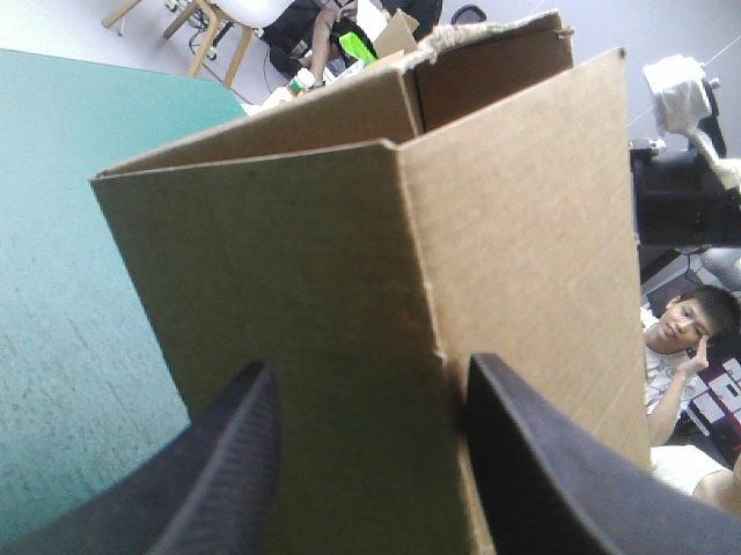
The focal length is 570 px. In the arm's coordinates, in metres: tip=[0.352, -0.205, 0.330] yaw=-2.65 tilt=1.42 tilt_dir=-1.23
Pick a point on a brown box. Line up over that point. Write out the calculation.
Brown box: pixel (347, 231)
Going straight down, the gripper lands at: (373, 399)
Offset right in the image: about -0.026 m
Offset up in the image: about 0.015 m
Image right, in the arm's axes = (cos(yaw), sin(yaw)) = (cos(-2.65), sin(-2.65)) = (-0.882, -0.472)
Image up, in the arm's axes = (-sin(yaw), cos(yaw)) = (0.472, -0.882)
Move = offset right * image right + offset up * image up = -0.026 * (-0.882, -0.472) + 0.015 * (0.472, -0.882) = (0.030, -0.001) m
Goal = tip + move = (0.352, -0.205) + (0.030, -0.001) = (0.382, -0.206) m
Distance to move = sqrt(0.030^2 + (-0.001)^2) = 0.030 m
Lined up to begin with (within 0.02 m)? 0.030 >= 0.02, so no
